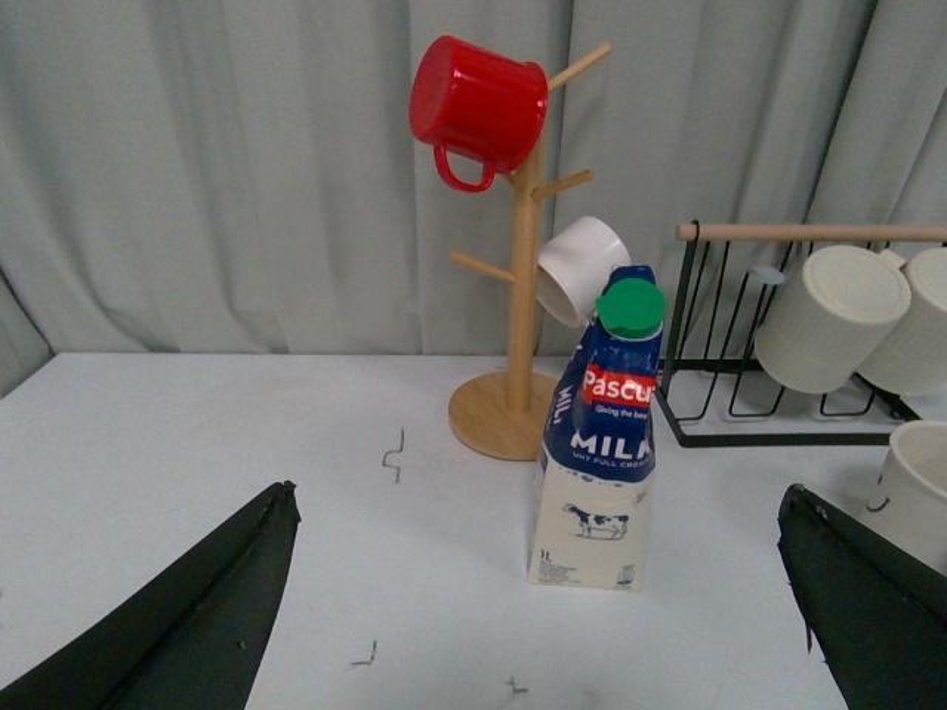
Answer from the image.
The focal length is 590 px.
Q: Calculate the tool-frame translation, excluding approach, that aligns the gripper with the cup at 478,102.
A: left by 0.005 m and up by 0.028 m
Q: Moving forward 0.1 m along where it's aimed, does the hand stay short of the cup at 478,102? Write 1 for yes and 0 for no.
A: 1
